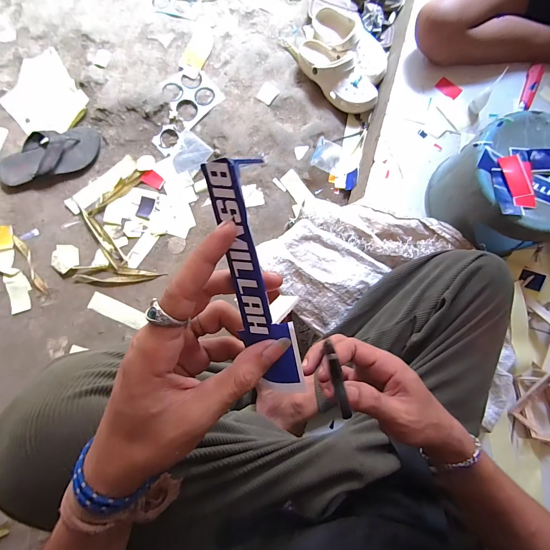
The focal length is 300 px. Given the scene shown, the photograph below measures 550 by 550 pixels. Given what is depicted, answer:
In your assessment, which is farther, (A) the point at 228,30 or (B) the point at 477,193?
(A) the point at 228,30

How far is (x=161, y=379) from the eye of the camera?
182 millimetres

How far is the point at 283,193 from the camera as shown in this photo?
77.1 cm

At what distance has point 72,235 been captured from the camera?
2.744ft

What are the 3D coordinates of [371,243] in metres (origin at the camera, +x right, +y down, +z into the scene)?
(0.188, -0.062, 0.561)

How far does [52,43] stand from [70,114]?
20.6 centimetres

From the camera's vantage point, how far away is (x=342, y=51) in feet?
2.387

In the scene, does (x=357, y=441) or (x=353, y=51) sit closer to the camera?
(x=357, y=441)

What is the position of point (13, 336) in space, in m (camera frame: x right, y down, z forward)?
(-0.634, 0.146, 0.813)

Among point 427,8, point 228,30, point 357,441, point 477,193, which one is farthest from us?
point 228,30

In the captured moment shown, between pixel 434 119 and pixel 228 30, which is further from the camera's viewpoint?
pixel 228 30

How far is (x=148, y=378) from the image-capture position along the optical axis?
0.179 metres

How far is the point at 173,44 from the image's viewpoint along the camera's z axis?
0.826 m

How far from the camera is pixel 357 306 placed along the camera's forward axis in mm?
558

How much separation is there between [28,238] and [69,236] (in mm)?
96

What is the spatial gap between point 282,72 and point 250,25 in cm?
16.9

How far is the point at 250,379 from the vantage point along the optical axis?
19.4 centimetres

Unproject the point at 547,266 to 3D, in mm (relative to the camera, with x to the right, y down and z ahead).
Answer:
(594, -20, 599)

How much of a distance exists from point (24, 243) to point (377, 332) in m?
0.896

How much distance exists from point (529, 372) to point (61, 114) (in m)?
1.283

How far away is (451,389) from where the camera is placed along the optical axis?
444 mm

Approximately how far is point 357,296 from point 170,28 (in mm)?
887

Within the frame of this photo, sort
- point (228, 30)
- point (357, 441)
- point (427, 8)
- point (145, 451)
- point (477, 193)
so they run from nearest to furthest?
1. point (145, 451)
2. point (357, 441)
3. point (477, 193)
4. point (427, 8)
5. point (228, 30)
